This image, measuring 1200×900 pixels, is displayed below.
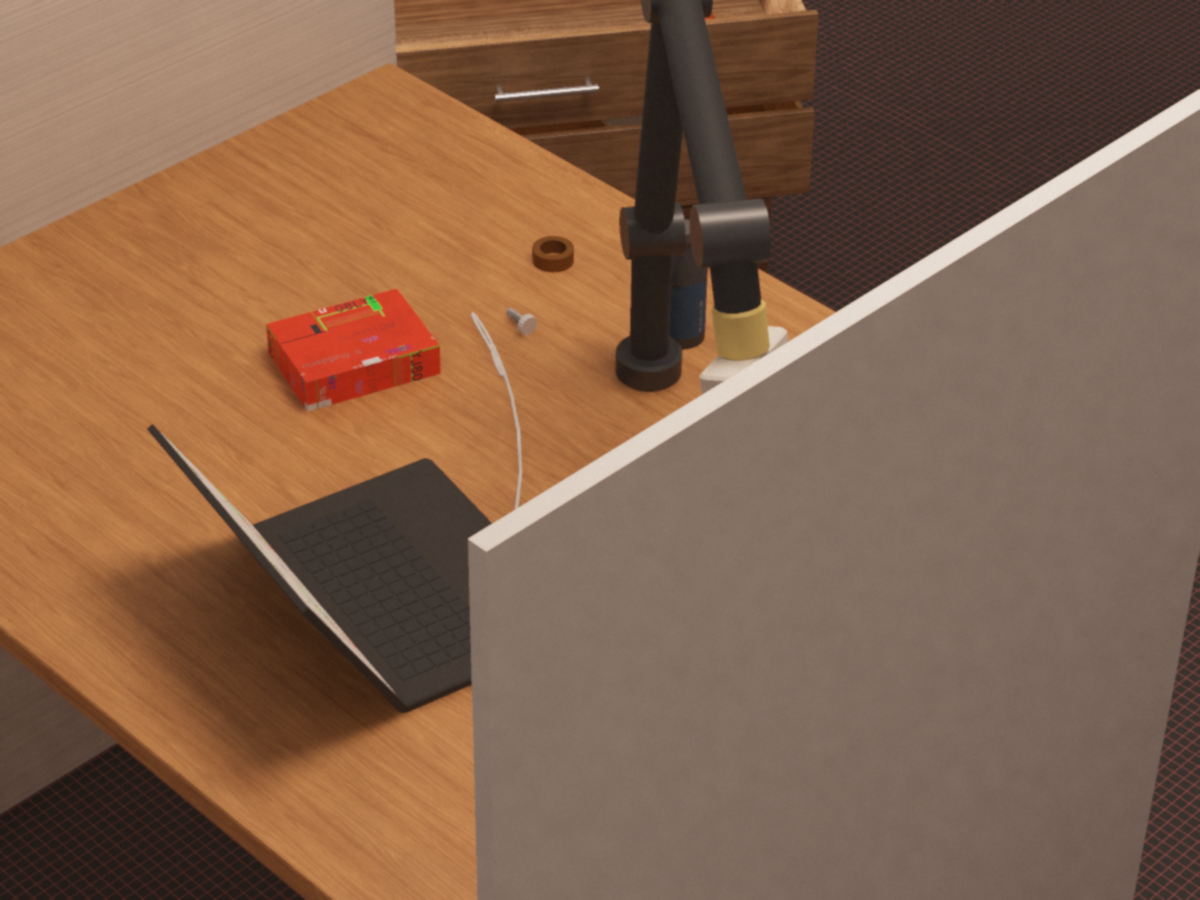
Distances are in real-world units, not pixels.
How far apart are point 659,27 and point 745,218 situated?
36.1cm

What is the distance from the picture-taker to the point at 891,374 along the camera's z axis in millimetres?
2363

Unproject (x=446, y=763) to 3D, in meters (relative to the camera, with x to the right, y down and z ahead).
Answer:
(-0.148, 0.302, 2.677)

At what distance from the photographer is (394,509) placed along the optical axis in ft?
9.699

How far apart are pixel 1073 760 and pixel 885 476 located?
2.387 ft

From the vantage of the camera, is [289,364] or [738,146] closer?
[289,364]

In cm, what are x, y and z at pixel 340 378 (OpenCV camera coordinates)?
(-28.9, -8.0, 309.9)

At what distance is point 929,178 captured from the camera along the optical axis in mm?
5105

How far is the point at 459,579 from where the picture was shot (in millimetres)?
2869

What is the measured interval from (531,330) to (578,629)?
1072 millimetres

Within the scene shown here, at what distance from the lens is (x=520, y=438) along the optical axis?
120.97 inches

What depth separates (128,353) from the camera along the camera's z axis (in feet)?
10.460

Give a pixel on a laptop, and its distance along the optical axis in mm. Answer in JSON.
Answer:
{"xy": [374, 573], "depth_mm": 2875}

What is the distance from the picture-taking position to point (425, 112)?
11.820 ft

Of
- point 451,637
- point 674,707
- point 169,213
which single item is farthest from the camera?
point 169,213

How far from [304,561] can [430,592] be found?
0.141 m

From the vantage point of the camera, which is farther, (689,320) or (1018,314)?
(689,320)

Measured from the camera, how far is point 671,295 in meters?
3.160
